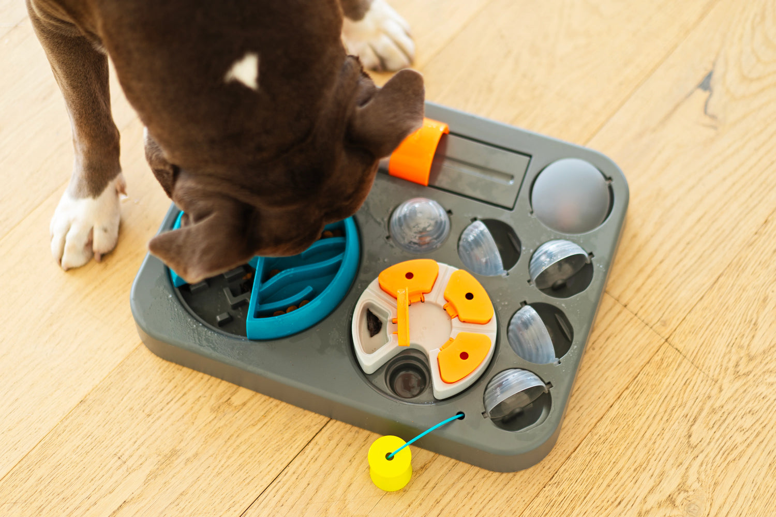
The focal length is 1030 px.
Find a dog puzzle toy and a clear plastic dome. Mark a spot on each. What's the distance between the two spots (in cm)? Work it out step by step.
Dog puzzle toy: pixel (422, 297), depth: about 84.8 cm
Clear plastic dome: pixel (419, 226), depth: about 87.3 cm
Difference in the image plane: about 5.9 cm
Depth difference = 87.3 - 84.8 = 2.5 cm
Total distance = sqrt(difference in the image plane^2 + depth difference^2) = sqrt(5.9^2 + 2.5^2) = 6.4 cm
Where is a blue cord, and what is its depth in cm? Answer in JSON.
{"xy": [425, 433], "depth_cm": 81.2}
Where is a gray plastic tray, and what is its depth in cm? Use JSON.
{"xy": [332, 351], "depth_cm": 84.1}
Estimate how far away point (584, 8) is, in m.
1.047
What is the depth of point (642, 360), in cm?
88.0
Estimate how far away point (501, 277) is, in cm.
86.5
